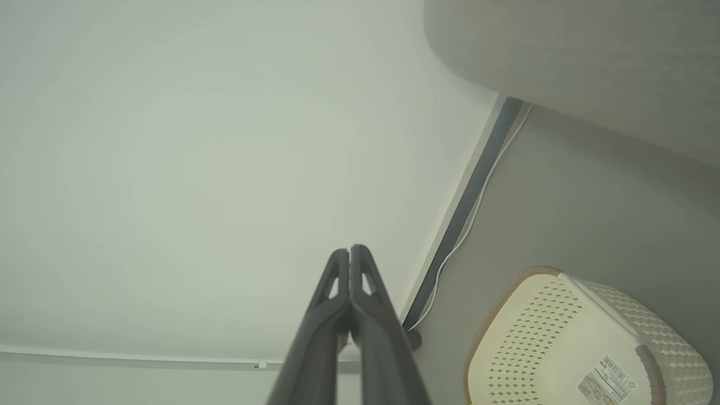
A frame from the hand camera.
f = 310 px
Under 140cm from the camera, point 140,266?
yes
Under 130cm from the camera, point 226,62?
yes
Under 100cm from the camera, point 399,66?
yes
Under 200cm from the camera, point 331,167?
yes
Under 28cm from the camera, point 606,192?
no
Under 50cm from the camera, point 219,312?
no
